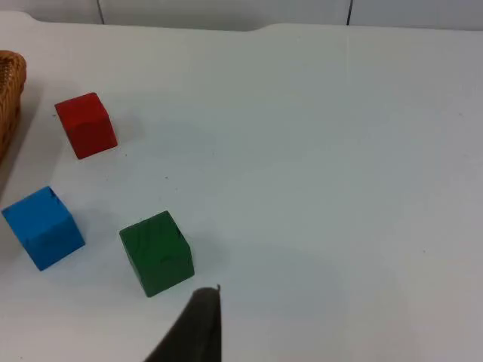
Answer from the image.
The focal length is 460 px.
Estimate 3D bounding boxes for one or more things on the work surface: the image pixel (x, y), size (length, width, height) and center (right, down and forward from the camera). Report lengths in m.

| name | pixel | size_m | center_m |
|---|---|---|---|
| green cube | [156, 249] | [0.050, 0.049, 0.050] | [-0.076, 0.070, 0.421] |
| blue cube | [47, 231] | [0.050, 0.047, 0.049] | [-0.187, 0.048, 0.443] |

